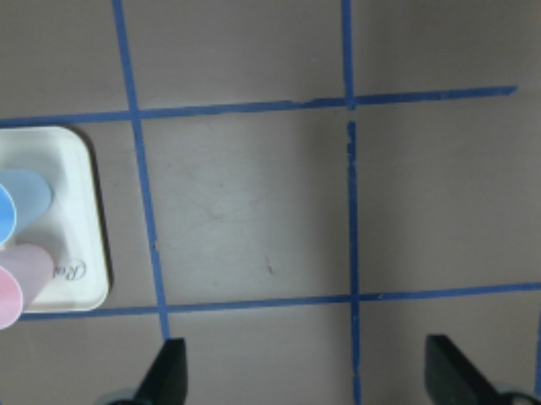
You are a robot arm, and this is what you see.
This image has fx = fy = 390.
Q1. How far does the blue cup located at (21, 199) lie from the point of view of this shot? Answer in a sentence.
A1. The camera is 387 millimeters from the blue cup located at (21, 199).

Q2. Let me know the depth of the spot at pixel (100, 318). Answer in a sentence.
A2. That's 496 millimeters.

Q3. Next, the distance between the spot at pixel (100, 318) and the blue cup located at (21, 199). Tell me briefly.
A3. Around 188 millimeters.

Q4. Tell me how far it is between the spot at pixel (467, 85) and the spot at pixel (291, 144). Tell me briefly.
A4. roughly 204 millimeters

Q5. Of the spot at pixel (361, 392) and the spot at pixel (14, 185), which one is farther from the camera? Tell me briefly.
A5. The spot at pixel (361, 392), by depth.

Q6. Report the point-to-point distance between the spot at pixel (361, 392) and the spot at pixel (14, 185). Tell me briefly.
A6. approx 480 millimeters

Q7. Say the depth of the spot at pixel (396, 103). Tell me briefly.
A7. Roughly 434 millimeters.

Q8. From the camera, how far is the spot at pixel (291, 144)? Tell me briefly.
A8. Depth: 445 millimeters.

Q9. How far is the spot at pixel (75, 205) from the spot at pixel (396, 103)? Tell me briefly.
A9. Just about 385 millimeters.

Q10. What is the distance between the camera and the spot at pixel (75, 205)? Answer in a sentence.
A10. It's roughly 459 millimeters from the lens.

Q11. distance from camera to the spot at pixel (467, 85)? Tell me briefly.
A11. Around 430 millimeters.

